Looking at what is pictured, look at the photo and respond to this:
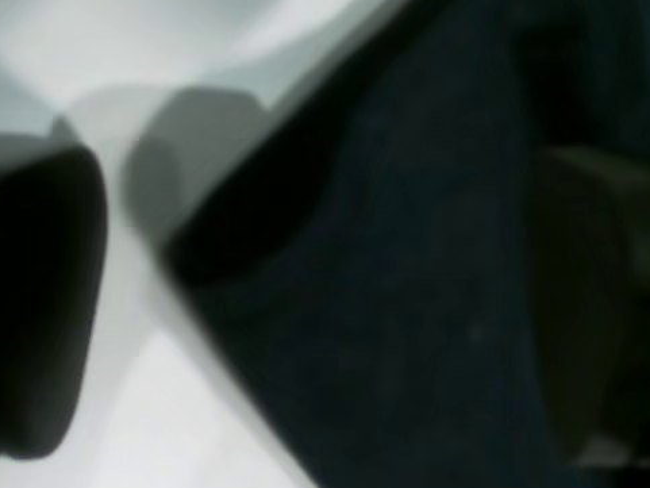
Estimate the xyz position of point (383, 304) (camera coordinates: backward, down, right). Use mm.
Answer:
(-162, 13, 13)

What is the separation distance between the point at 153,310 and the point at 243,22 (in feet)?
0.179

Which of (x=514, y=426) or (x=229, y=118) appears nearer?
(x=229, y=118)

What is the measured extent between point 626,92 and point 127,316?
16.3 cm

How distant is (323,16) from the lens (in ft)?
0.472

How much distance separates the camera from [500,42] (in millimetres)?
178

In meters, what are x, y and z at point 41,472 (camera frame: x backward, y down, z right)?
(-0.119, 0.036, -0.045)

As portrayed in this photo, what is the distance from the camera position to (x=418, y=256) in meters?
0.168

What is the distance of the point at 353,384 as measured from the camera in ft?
0.524

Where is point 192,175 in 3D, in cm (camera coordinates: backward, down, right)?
(-13.0, -1.2, -2.3)

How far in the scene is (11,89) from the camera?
0.357 feet

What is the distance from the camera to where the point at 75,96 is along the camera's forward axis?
115 mm

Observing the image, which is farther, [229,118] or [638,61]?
[638,61]

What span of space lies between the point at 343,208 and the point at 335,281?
1.5 cm

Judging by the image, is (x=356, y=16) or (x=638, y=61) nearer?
(x=356, y=16)

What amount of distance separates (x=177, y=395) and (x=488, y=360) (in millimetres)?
87

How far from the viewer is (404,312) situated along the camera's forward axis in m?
0.167

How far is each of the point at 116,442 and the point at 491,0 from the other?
128 millimetres

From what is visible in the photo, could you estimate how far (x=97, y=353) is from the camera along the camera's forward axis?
122 mm

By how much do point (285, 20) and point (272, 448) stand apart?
3.29 inches

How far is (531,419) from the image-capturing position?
20.2cm
